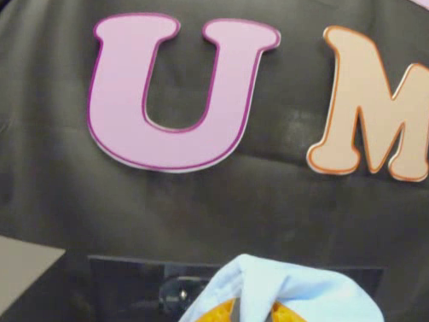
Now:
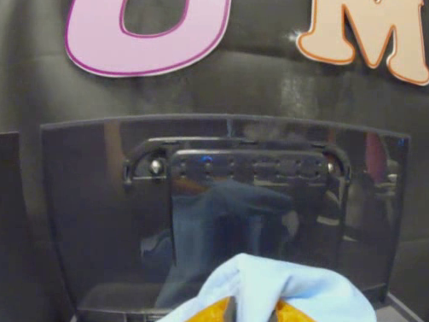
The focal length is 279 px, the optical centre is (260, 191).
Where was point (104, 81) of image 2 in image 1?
[125, 168]
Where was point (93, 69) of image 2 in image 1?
[115, 154]
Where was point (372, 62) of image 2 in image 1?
[374, 167]
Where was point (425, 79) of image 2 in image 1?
[422, 175]
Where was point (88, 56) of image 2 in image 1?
[110, 140]
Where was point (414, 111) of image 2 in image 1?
[406, 205]
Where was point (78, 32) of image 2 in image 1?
[99, 110]
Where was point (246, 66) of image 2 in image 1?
[257, 170]
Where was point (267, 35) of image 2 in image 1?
[281, 140]
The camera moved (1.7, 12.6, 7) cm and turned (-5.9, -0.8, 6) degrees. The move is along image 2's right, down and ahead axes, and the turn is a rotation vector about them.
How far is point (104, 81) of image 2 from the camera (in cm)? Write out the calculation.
Same point in image 1: (125, 168)
Lens distortion: too large to triangulate
Estimated depth: about 33.7 cm
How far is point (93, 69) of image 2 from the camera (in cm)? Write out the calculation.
Same point in image 1: (115, 154)
Lens distortion: too large to triangulate
Estimated depth: about 32.5 cm
